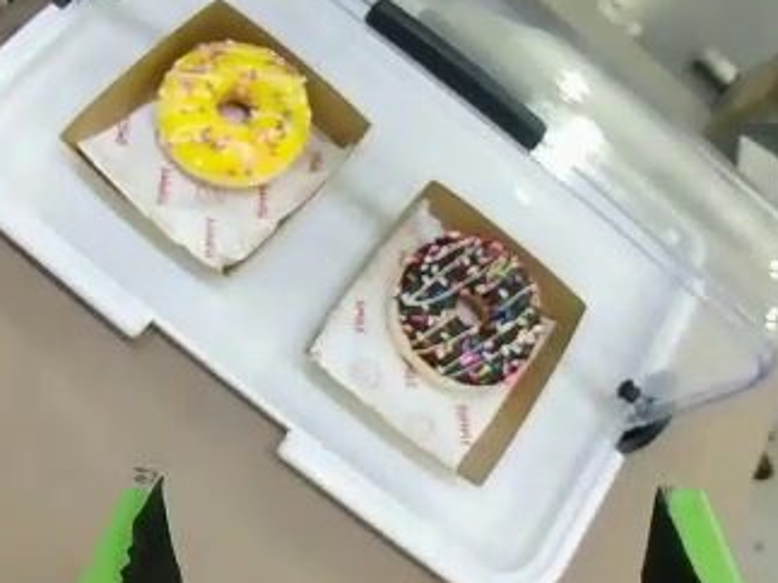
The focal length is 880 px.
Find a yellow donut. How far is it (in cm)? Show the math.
Location: (222, 78)
Edge pixels: (157, 114), (309, 114)
Apparent size = 309 - 157 = 152 px
True size ≈ 9.1 cm
Depth = focal length · true size / apparent size = 880 · 9.1 / 152 = 52.7 cm
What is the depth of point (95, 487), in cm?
45.8
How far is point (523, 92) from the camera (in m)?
0.391
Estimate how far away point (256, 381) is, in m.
0.494
